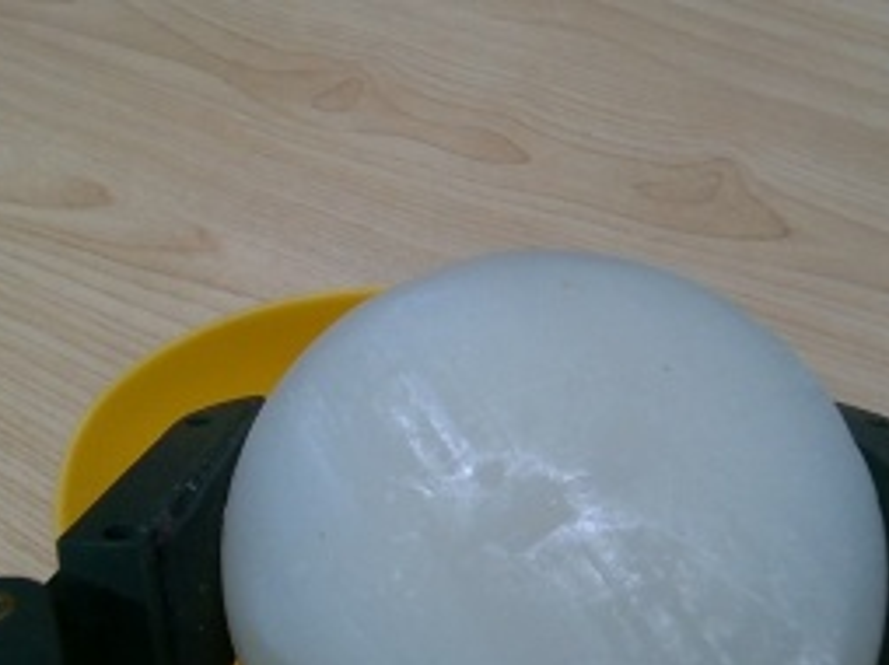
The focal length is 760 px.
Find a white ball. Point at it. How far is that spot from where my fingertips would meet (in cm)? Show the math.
Where the fingertips would meet: at (523, 478), depth ≈ 11.2 cm
White ball: at (554, 575), depth ≈ 6.7 cm
Ahead = object depth − fingertip depth = 6.7 − 11.2 = -4.5 cm
Right of the fingertips ≈ -0.1 cm
Down from the fingertips ≈ 0.5 cm
Distance = √(ahead² + right² + down²) = √((-4.5)² + (-0.1)² + 0.5²) = 4.5 cm
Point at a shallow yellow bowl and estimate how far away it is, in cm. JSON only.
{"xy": [190, 372], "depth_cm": 11.5}
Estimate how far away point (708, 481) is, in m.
0.071
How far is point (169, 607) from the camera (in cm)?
7.0
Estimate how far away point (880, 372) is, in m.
0.164
